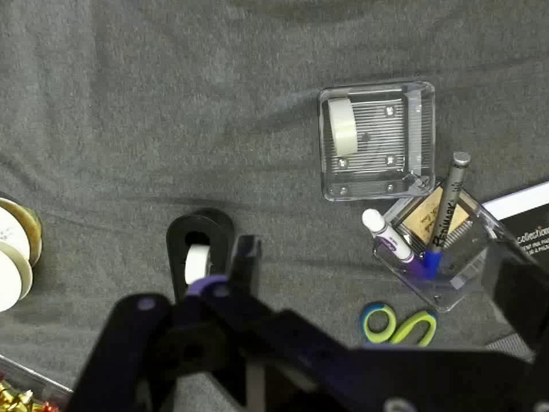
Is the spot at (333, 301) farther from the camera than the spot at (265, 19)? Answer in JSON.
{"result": true}

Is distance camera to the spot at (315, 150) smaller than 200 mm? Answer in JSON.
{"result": false}

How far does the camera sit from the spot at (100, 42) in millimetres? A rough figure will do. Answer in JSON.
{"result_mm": 444}

